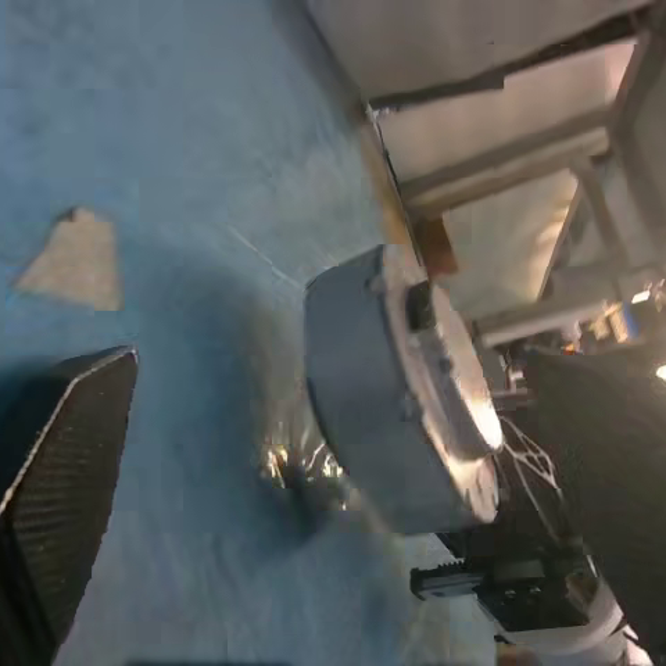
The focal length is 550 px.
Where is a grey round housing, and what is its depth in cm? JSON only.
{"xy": [405, 415], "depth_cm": 13.9}
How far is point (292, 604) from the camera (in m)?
0.164
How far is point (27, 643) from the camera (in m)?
0.063
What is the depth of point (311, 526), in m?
0.196
